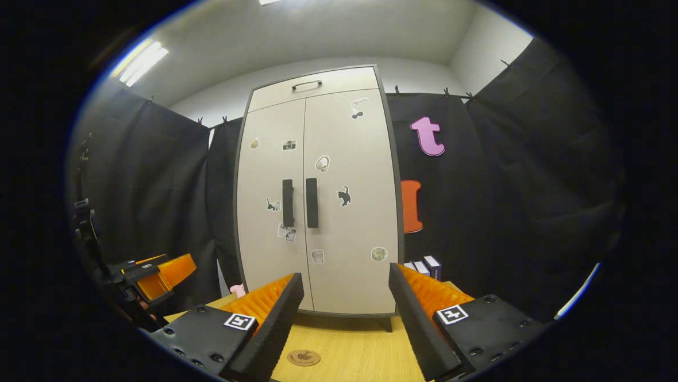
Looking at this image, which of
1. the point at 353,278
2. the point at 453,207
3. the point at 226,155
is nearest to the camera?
the point at 353,278

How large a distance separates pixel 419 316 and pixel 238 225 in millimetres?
590

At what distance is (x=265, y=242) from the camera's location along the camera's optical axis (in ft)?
1.639

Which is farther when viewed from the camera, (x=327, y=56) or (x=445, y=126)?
(x=327, y=56)

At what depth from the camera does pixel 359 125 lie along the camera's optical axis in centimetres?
51.5

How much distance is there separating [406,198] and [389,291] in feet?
1.993

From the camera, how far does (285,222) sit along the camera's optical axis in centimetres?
47.1

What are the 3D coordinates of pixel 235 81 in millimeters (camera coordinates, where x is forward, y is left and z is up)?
(1484, 1171, 1402)

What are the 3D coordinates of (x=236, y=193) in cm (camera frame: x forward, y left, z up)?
(54.4, 34.2, -0.9)

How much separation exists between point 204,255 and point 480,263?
1.750 metres

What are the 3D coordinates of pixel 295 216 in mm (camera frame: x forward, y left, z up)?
(492, 122, -80)

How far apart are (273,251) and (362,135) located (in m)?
0.466

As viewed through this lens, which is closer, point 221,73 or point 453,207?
point 453,207

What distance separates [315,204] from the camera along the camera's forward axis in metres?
0.456

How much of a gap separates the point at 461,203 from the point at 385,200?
71.7 centimetres

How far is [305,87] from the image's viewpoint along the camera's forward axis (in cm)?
58.6

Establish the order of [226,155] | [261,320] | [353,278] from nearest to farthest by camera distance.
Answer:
[261,320]
[353,278]
[226,155]

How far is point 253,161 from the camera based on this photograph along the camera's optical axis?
1.805 ft

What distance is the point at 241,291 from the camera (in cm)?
59.3

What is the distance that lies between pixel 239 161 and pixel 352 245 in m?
0.482

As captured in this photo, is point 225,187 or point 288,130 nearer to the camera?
point 288,130

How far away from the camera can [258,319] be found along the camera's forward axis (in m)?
0.071

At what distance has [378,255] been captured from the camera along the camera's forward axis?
0.452m
